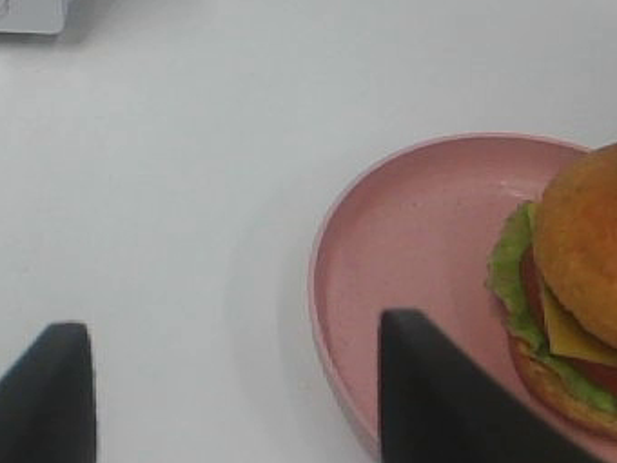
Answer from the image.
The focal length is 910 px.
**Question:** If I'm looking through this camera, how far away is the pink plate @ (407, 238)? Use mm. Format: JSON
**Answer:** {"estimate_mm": 442}

